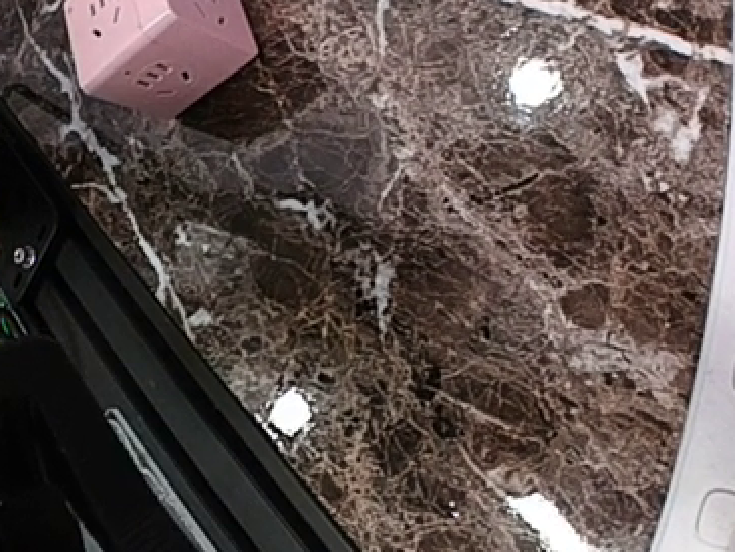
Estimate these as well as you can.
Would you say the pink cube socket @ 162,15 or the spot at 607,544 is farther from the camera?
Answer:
the pink cube socket @ 162,15
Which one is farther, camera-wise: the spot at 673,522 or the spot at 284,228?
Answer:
the spot at 284,228
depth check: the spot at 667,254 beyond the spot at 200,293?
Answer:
no
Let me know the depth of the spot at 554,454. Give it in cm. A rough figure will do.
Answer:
23 cm
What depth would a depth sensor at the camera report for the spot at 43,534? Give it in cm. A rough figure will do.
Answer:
12 cm
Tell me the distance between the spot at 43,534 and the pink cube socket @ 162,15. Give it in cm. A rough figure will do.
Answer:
21 cm
